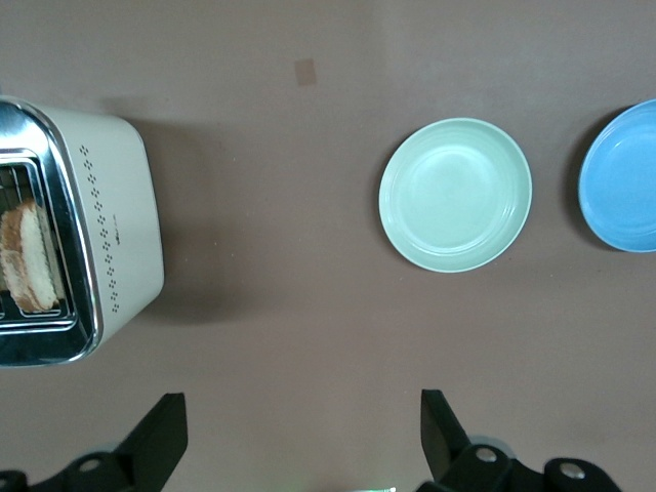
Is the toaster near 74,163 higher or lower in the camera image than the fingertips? higher
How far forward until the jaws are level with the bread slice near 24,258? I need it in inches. roughly 7 inches
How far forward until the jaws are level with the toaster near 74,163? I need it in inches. roughly 8 inches
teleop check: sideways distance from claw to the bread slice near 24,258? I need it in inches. 10 inches to the left
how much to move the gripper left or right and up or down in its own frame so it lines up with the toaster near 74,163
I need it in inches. 9 inches to the left, 5 inches up
